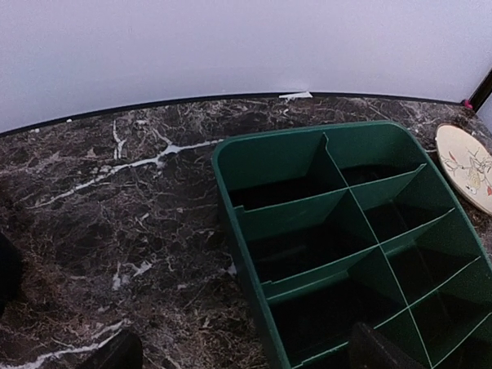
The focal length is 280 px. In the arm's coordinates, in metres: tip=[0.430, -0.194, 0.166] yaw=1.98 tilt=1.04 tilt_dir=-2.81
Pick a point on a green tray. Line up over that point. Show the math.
Green tray: at (348, 230)
Spot straight below the gripper: (221, 358)
Gap right in the picture ≈ 0.119 m
Gap up in the picture ≈ 0.110 m
Picture right, in the arm's axes = (cos(yaw), sin(yaw)) = (cos(1.98), sin(1.98)) = (-0.398, 0.917)
Picture up, in the arm's axes = (-sin(yaw), cos(yaw)) = (-0.917, -0.398)
Move = gap right × picture right + gap up × picture up = 0.119 × (-0.398, 0.917) + 0.110 × (-0.917, -0.398) = (-0.148, 0.065) m
New position = tip + move = (0.430, -0.194) + (-0.148, 0.065) = (0.282, -0.129) m
Distance to move = √((-0.148)² + 0.065²) = 0.162 m
Already lined up (within 0.02 m)? 0.162 ≥ 0.02, so no
